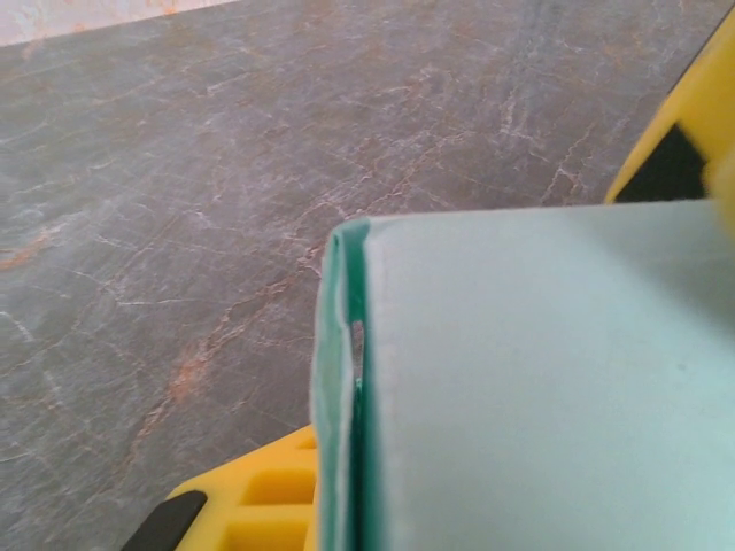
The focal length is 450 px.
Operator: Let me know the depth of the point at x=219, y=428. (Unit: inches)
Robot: Roughly 5.3 in.
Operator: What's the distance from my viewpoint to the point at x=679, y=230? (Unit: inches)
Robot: 2.9 in or so.
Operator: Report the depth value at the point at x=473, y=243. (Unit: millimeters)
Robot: About 80 mm from the camera.
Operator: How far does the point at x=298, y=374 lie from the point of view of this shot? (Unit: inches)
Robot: Somewhere near 5.8 in.
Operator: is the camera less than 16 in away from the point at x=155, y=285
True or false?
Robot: True
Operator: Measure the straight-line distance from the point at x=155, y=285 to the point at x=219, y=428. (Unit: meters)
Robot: Estimated: 0.068 m.
